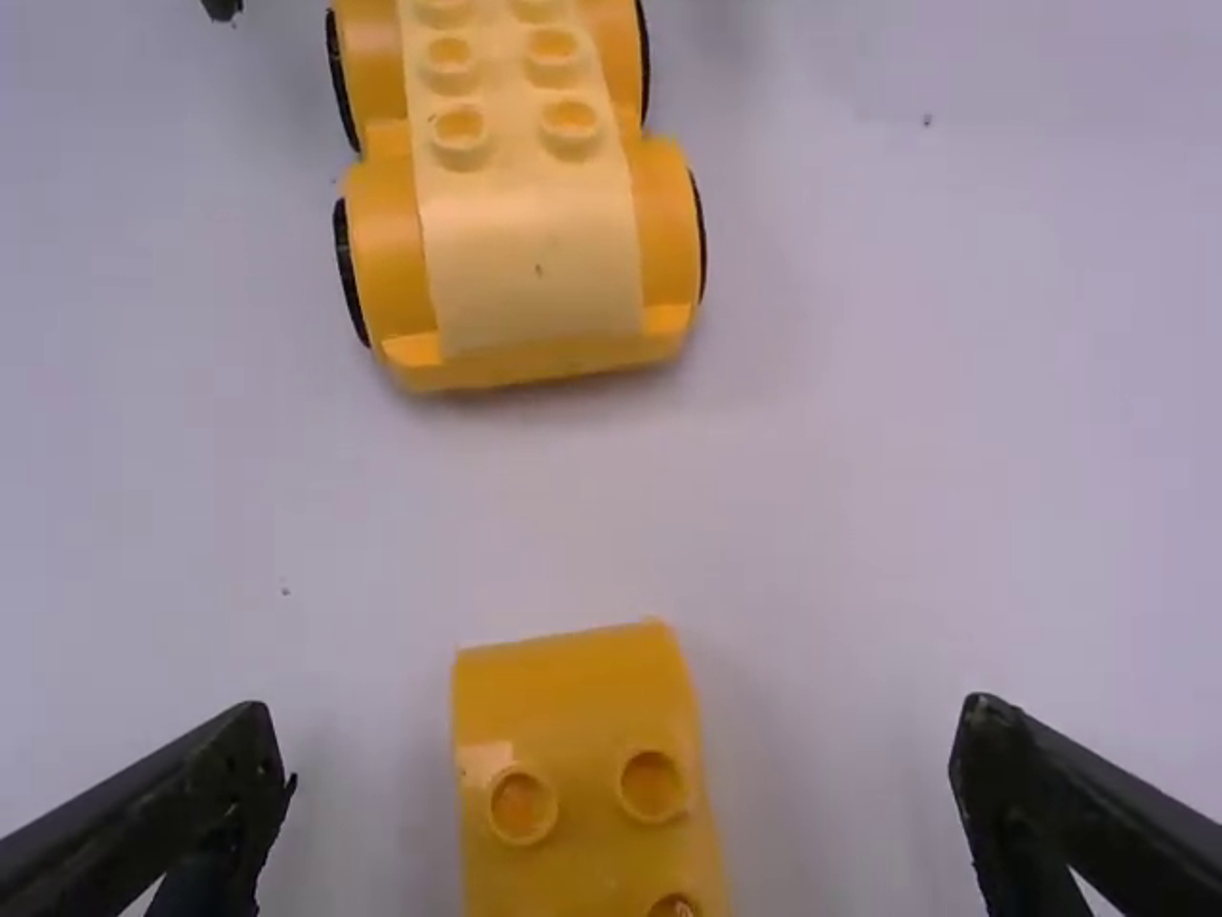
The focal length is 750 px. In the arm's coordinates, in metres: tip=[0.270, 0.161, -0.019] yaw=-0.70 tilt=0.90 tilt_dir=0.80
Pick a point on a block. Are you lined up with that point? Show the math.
Block: at (581, 746)
Going straight down, the gripper lands at: (618, 742)
Offset right in the picture ≈ -0.004 m
Offset up in the picture ≈ -0.001 m
Picture right, in the arm's axes = (cos(yaw), sin(yaw)) = (cos(-0.70), sin(-0.70)) = (0.765, -0.644)
Picture up, in the arm's axes = (-sin(yaw), cos(yaw)) = (0.644, 0.765)
Move = offset right × picture right + offset up × picture up = -0.004 × (0.765, -0.644) + (-0.001) × (0.644, 0.765) = (-0.004, 0.002) m
Goal = tip + move = (0.270, 0.161) + (-0.004, 0.002) = (0.266, 0.163) m
Distance to move = √((-0.004)² + 0.002²) = 0.004 m
Lined up (within 0.02 m)? 0.004 < 0.02, so yes
